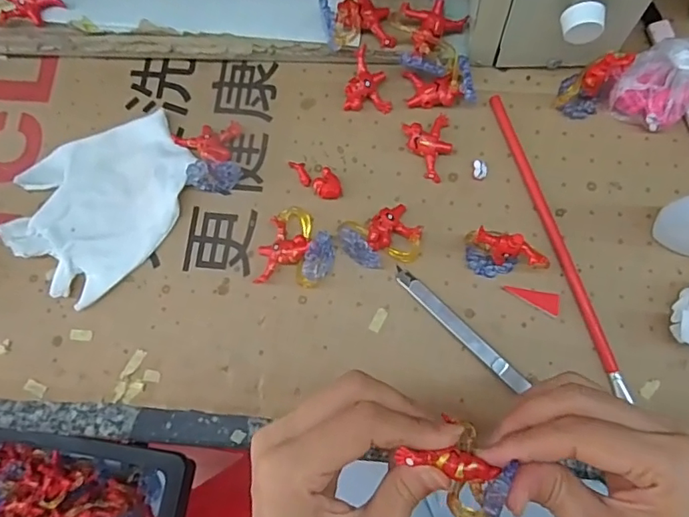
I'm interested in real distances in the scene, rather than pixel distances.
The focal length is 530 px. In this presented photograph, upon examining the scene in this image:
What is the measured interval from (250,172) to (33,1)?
0.700ft

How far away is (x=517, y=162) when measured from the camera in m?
0.379

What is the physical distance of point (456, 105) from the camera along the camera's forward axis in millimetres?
393

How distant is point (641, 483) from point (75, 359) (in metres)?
0.361

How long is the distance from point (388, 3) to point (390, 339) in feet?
0.840

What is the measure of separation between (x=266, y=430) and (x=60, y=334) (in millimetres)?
229

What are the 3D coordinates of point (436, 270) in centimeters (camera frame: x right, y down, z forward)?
(6.6, 0.8, 36.9)

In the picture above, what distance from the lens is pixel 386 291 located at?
14.55 inches

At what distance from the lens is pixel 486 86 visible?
1.302 ft

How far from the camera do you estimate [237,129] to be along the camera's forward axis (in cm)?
40.5

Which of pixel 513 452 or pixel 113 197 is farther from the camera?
pixel 113 197

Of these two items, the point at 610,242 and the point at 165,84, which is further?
the point at 165,84

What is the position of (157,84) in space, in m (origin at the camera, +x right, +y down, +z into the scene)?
(-0.146, -0.137, 0.429)

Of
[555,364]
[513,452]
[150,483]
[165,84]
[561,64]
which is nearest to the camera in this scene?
[513,452]

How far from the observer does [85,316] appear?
391 mm

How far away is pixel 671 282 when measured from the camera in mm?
349

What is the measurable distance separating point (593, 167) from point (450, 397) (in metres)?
0.197

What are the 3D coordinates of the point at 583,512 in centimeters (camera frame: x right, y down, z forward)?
(10.0, 10.6, 21.2)

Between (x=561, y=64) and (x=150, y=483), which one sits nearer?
(x=561, y=64)

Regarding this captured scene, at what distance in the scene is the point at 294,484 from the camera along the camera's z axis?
0.697 ft

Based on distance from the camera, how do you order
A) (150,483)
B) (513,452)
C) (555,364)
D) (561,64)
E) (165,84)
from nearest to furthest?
(513,452) < (555,364) < (561,64) < (165,84) < (150,483)

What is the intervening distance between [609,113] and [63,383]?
44.2cm

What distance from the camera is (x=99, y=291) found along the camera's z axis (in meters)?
0.390
